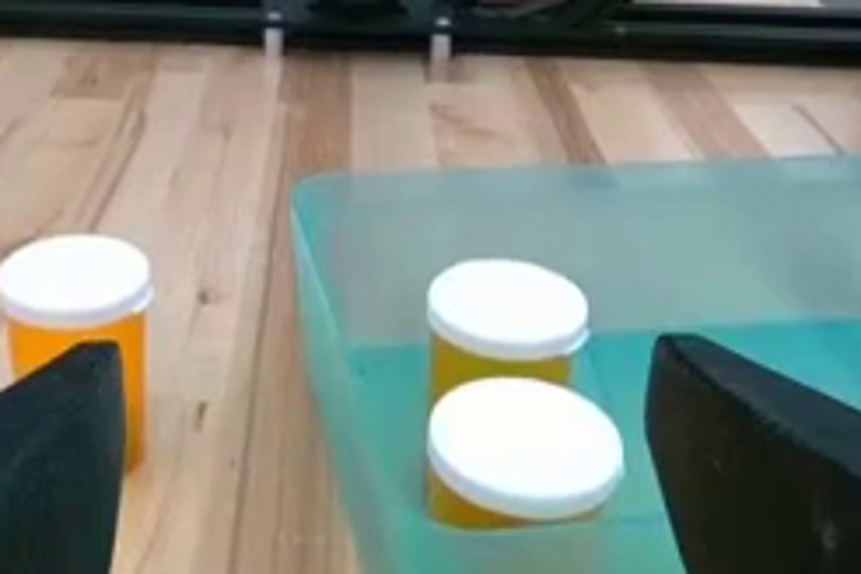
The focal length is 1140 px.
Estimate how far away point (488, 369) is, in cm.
31.8
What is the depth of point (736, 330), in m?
0.449
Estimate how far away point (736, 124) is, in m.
0.656
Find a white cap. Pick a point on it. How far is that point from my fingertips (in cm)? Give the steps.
Where the fingertips would meet: at (401, 392), depth ≈ 11.0 cm
White cap: at (523, 446), depth ≈ 27.0 cm
Ahead = object depth − fingertip depth = 27.0 − 11.0 = 16.0 cm
Right of the fingertips ≈ 4.4 cm
Down from the fingertips ≈ 4.1 cm
Distance = √(ahead² + right² + down²) = √(16.0² + 4.4² + 4.1²) = 17.1 cm
